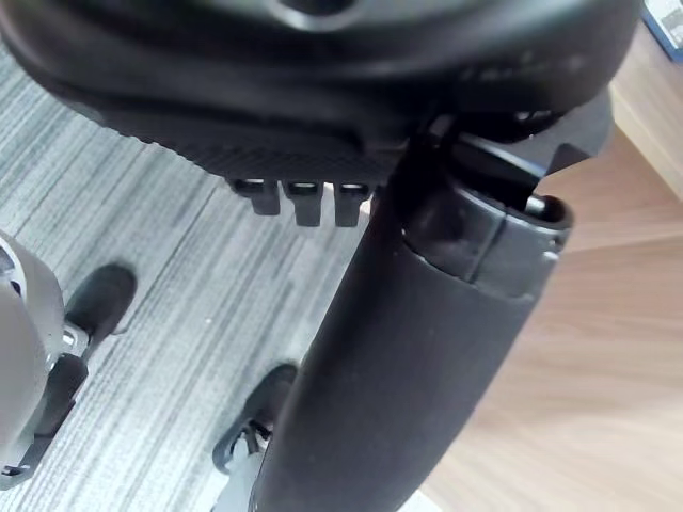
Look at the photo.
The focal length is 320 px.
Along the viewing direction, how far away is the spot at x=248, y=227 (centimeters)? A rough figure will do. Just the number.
58
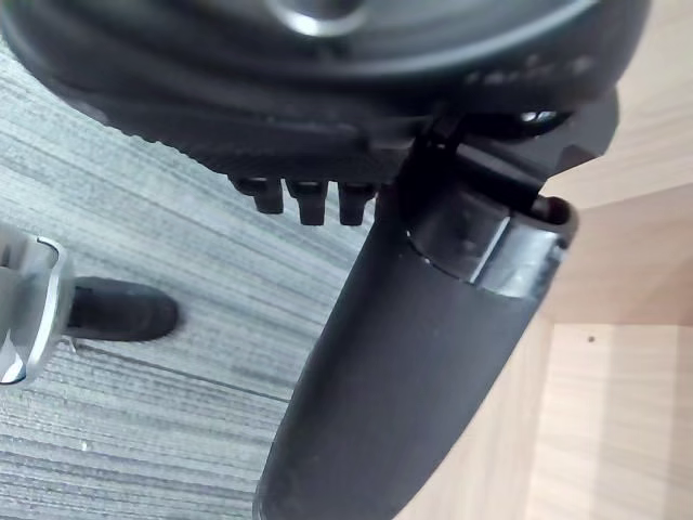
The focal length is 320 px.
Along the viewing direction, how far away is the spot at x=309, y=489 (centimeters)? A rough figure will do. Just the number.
6
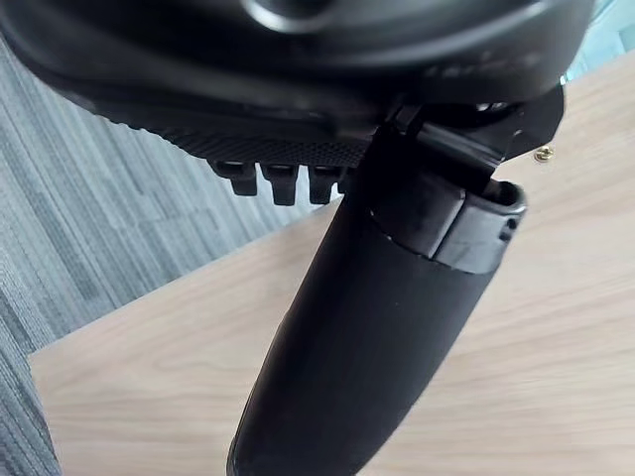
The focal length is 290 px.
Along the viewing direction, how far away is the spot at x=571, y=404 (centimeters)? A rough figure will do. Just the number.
15
